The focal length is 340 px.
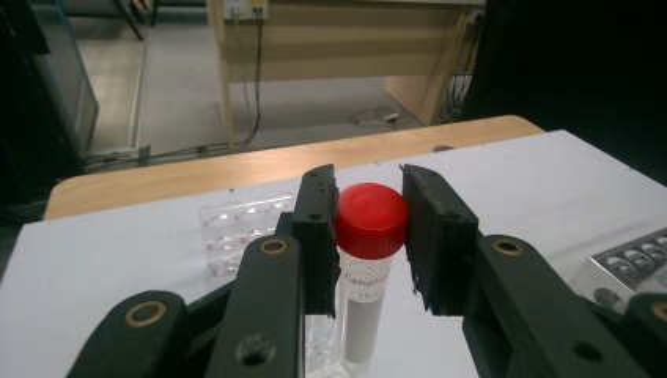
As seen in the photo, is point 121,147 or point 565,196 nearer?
point 565,196

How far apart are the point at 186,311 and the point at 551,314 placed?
0.062 meters

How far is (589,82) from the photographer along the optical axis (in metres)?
1.074

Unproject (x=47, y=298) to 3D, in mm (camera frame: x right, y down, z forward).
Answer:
(-233, 91, 277)

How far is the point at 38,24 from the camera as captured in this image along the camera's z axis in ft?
3.332

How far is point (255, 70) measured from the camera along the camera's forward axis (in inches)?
57.34

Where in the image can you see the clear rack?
[244,237]

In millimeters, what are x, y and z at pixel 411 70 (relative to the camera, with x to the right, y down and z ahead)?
(401, -595, 1718)

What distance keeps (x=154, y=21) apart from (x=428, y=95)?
2817 millimetres

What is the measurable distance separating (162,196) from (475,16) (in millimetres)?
1749

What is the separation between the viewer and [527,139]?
576 millimetres

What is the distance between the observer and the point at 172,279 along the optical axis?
0.992 feet

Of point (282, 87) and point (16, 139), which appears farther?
point (282, 87)

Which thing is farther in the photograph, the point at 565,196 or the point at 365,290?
the point at 565,196

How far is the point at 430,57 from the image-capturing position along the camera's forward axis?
1.712 m

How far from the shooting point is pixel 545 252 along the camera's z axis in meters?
0.372

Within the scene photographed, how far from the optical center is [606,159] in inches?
21.56

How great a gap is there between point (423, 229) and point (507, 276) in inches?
1.00
